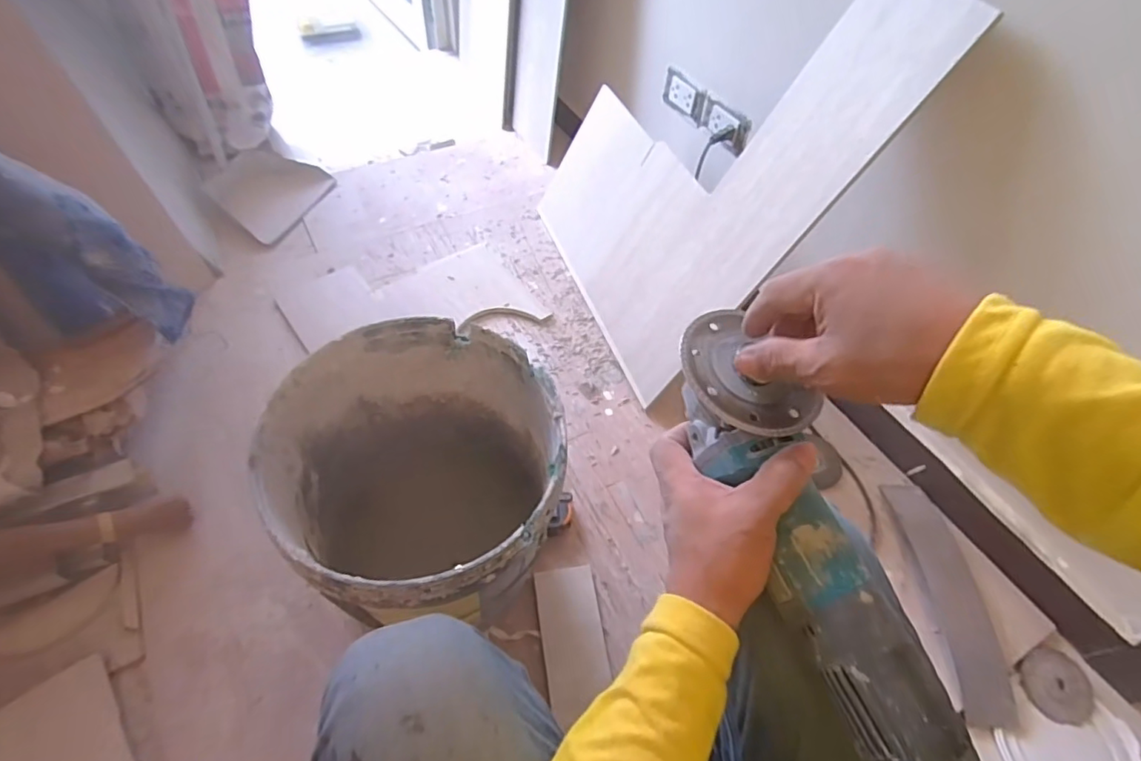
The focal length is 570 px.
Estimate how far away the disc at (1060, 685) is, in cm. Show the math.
Opposite edges: (1029, 651), (1086, 722)
True size ≈ 11.9 cm
Apparent size = √((1086 - 1029)² + (722 - 651)²) = 91 px
Distance = focal length × true size / apparent size = 570 × 11.9 / 91 = 74.5 cm
